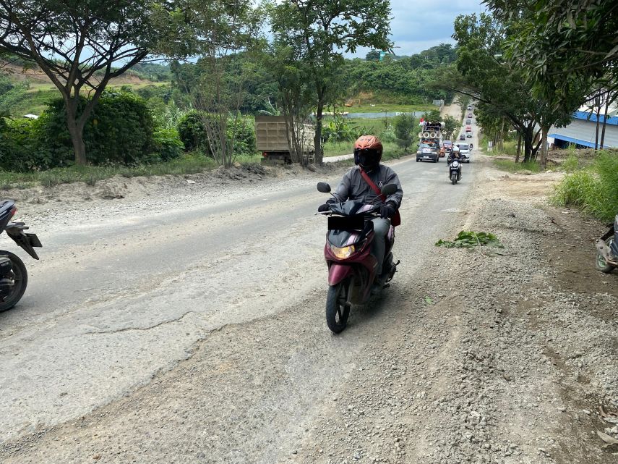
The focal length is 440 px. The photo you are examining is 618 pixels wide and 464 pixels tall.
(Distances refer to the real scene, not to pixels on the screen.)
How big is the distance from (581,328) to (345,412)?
2399mm

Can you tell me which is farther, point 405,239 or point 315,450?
point 405,239

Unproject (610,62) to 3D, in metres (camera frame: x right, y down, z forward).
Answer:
(4.10, -2.30, 6.01)

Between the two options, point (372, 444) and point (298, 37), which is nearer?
point (372, 444)

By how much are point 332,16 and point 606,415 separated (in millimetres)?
21797

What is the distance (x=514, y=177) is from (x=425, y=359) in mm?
18879

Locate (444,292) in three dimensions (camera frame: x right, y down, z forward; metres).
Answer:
(1.50, 0.67, 4.86)

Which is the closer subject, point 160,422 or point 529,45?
point 160,422

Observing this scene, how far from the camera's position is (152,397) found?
116 inches

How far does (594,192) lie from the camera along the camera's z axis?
9.44m

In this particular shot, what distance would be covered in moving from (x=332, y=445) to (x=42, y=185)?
11109 mm

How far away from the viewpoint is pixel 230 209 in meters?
10.7

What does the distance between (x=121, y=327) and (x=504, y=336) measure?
3.35 m

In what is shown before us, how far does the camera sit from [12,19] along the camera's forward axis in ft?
41.1

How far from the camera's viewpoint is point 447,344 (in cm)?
363

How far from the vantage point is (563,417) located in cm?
273

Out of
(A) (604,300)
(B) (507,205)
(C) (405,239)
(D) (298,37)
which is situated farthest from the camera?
(D) (298,37)

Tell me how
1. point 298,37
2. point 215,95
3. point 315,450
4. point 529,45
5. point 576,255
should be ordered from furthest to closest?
point 298,37 > point 215,95 > point 576,255 > point 529,45 > point 315,450

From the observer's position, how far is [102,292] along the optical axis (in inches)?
189

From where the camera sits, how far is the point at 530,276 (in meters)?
5.36

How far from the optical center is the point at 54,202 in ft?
33.4

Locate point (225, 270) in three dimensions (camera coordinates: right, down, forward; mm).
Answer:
(-1089, 498, 5734)

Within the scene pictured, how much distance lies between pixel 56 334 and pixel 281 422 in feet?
7.45
